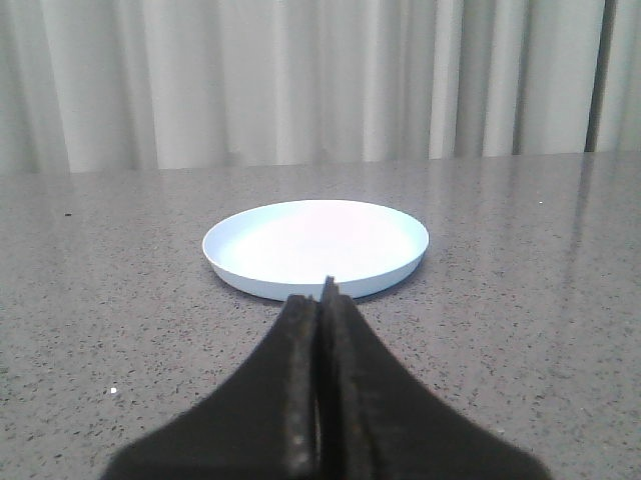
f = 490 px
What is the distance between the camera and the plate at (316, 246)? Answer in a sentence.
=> From the lens, the plate at (316, 246) is about 43.4 cm away.
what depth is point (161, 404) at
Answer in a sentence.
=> Point (161, 404) is at a depth of 24.6 cm.
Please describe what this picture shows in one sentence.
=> A shallow, white, rounded dish rests on a speckled greyish-brown surface in front of a pale, vertically folded backdrop, with a dark, pointed shape in the foreground.
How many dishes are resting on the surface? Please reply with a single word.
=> One
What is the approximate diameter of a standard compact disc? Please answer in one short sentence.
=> A standard compact disc is approximately 12 centimetres in diameter.
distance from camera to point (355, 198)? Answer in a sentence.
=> Seen from the camera, point (355, 198) lies at a depth of 57.8 cm.
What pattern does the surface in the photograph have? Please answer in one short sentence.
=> The surface has a fine speckled pattern.
